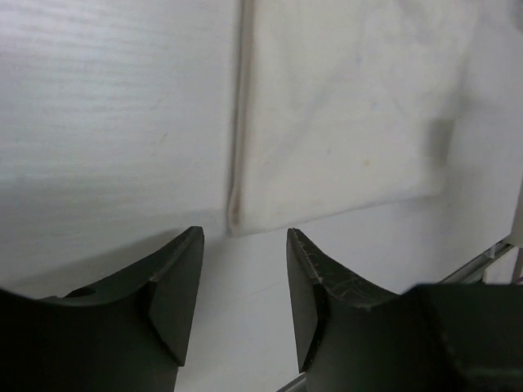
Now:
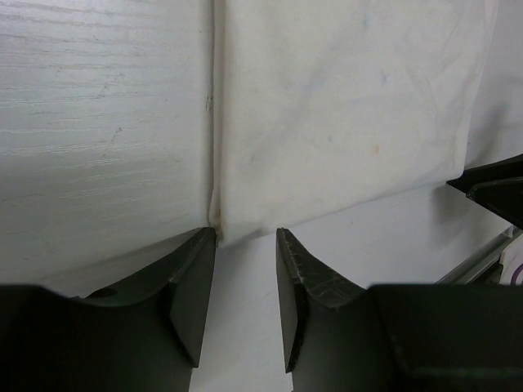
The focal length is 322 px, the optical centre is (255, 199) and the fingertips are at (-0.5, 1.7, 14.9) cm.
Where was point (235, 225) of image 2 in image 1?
[250, 219]
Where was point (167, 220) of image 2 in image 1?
[192, 215]
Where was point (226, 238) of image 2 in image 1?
[241, 232]
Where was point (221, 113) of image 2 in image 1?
[242, 127]
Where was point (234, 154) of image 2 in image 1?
[252, 159]
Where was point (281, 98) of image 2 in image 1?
[291, 116]
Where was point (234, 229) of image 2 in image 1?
[248, 224]
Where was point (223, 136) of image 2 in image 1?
[242, 146]
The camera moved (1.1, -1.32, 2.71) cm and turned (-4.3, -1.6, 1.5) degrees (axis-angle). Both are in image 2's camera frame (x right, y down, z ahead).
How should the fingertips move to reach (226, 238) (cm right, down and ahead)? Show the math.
Match in image 1: (241, 232)
Lens distortion: small
Corrected for the turn = (241, 232) rotated by (4.3, 1.6, -1.5) degrees = (251, 208)
Parallax in y = 208 − 238 = -30 px
Pixels from centre = 208 − 199 = 9 px
Depth = (focal length × move down − pixels from centre × move ahead) / parallax = (322 × (-1.32) − 9 × 2.71) / (-30) = (-425.04 − 24.39) / (-30) = -449.43 / (-30) = 15.0 cm
Right of the camera = (x − centre x) × depth / focal length = (226 − 255) × 15.0 / 322 = -1.4 cm
Down from the camera = (y − centre y) × depth / focal length = (238 − 199) × 15.0 / 322 = 1.8 cm
Offset = (right, down, depth) − fingertips = (-1.4, 1.8, 15.0) − (-0.5, 1.7, 14.9) = (-0.9, 0.1, 0.1) cm
Between the fingers? yes
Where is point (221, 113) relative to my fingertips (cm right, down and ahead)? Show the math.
Match in image 1: (242, 127)
Lens distortion: small
Corrected for the turn = (242, 127) rotated by (4.3, 1.6, -1.5) degrees = (249, 101)
Parallax in x = 249 − 221 = 28 px
Pixels from centre = 249 − 255 = -6 px
Depth = (focal length × move right − pixels from centre × move ahead) / parallax = (322 × 1.1 − (-6) × 2.71) / 28 = (354.2 − (-16.26)) / 28 = 370.46 / 28 = 13.2 cm
Right of the camera = (x − centre x) × depth / focal length = (221 − 255) × 13.2 / 322 = -1.4 cm
Down from the camera = (y − centre y) × depth / focal length = (113 − 199) × 13.2 / 322 = -3.5 cm
Offset = (right, down, depth) − fingertips = (-1.4, -3.5, 13.2) − (-0.5, 1.7, 14.9) = (-0.9, -5.2, -1.7) cm
Between the fingers? no
